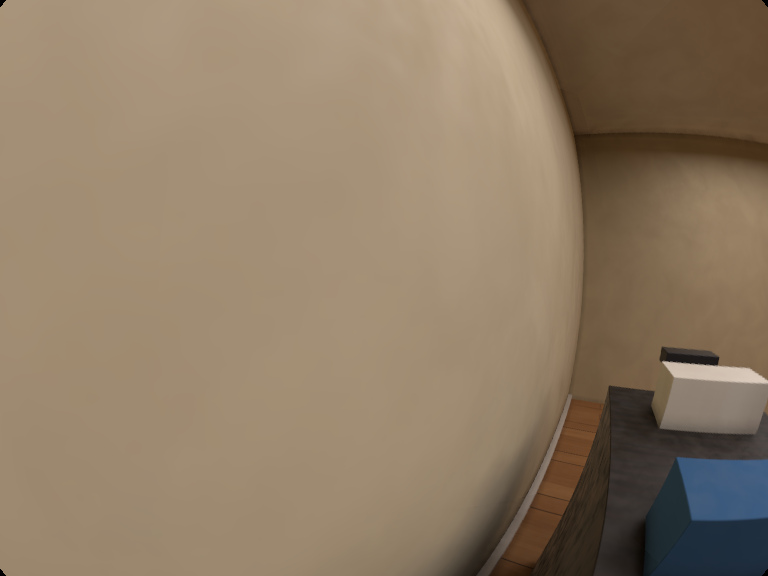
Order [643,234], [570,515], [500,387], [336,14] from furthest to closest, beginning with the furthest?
[643,234] → [570,515] → [500,387] → [336,14]

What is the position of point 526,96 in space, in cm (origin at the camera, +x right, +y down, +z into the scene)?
(31.3, -42.0, 47.6)

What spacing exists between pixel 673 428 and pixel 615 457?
0.213 metres

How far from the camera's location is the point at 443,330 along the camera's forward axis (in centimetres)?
22.2

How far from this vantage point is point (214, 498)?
89mm

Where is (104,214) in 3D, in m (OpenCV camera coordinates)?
(-0.093, -0.024, 0.060)

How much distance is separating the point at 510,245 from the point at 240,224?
330mm

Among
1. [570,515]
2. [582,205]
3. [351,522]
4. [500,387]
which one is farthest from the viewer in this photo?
[582,205]

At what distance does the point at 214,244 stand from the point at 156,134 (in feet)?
0.162

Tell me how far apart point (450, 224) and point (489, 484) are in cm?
48.0

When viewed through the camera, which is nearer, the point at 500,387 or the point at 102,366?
the point at 102,366

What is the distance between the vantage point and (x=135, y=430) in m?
0.068

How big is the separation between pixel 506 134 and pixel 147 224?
417mm

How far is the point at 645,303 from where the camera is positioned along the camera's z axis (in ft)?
6.067

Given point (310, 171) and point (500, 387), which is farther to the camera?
point (500, 387)

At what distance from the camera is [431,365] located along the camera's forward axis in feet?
0.698

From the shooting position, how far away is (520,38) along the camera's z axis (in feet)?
1.791

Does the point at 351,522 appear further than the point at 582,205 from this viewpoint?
No

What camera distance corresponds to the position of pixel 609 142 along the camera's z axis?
1967mm

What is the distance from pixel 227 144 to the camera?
3.62 inches

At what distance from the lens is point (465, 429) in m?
0.282

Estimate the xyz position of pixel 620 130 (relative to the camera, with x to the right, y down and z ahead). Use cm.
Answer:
(232.7, -154.9, 182.9)

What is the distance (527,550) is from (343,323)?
1425 mm
